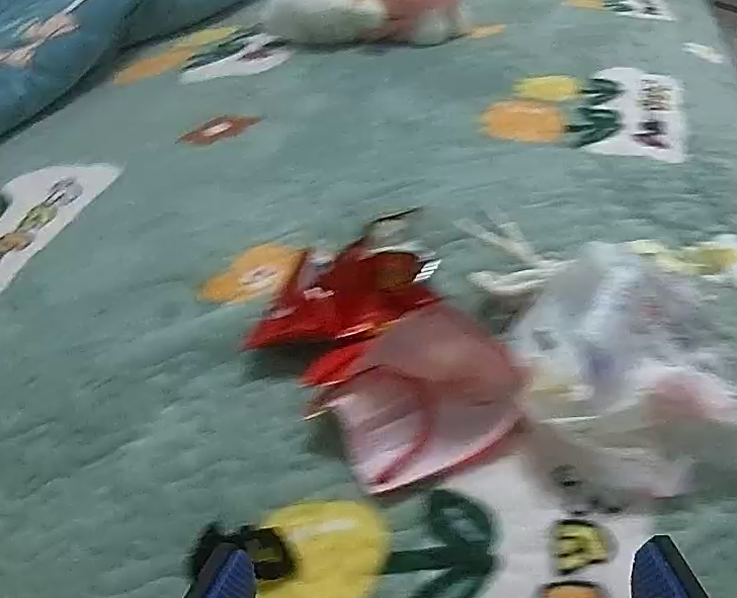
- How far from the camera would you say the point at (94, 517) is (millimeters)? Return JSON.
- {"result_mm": 295}
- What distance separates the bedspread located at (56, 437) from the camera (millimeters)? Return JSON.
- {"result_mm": 338}
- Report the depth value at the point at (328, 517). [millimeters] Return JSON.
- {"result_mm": 285}
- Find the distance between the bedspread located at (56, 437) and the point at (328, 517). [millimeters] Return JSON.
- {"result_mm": 181}
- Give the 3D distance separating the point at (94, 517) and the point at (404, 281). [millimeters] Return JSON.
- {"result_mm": 216}
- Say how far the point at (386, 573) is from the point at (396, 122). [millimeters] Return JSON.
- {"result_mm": 451}
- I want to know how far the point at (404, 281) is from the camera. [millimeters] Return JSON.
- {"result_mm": 355}
